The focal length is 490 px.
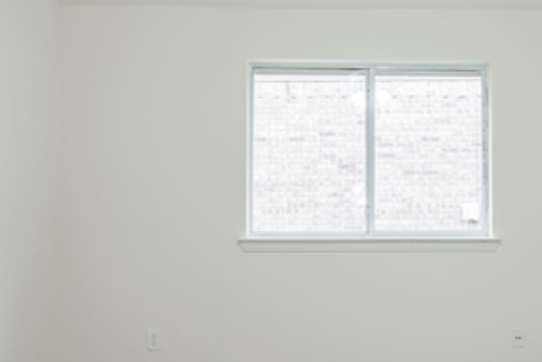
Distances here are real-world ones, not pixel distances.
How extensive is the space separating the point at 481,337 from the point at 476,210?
823 mm

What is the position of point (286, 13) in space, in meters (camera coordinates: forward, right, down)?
(3.23, 0.13, -1.06)

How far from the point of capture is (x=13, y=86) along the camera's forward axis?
3063mm

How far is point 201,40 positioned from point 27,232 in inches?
60.1

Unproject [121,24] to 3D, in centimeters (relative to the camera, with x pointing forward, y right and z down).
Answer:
(342, -88, -97)

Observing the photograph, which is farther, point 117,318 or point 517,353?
point 117,318

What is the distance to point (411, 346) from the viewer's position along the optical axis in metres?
2.89

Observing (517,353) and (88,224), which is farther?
(88,224)

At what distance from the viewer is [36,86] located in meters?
3.26

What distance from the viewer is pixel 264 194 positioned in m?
3.26

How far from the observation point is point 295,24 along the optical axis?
3217mm

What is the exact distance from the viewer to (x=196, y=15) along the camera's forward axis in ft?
10.9

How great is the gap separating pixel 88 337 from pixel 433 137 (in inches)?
99.4

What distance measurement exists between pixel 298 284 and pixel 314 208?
501 mm

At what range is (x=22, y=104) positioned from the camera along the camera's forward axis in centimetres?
313

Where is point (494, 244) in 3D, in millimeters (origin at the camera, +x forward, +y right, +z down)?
(2841, 1422, 404)

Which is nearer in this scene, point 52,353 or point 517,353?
point 517,353

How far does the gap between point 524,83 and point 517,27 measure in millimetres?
362

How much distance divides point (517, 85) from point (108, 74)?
2602mm

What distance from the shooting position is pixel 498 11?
297 centimetres

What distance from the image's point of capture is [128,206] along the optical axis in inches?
130
